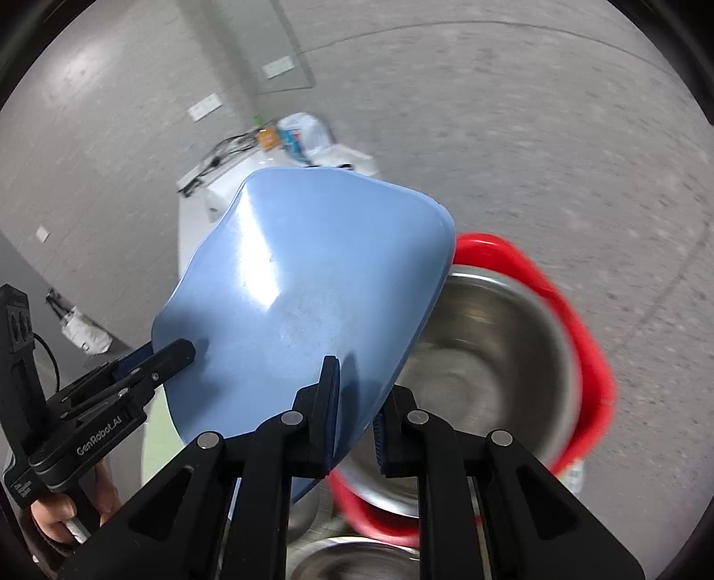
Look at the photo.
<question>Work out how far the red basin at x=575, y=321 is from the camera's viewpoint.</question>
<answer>The red basin at x=575, y=321 has a depth from the camera of 16.4 cm.</answer>
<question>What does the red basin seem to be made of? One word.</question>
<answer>Plastic</answer>
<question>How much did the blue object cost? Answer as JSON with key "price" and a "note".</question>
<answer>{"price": null, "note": "The photo doesn't show what it cost."}</answer>
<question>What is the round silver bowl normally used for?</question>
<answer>Holding or mixing food</answer>
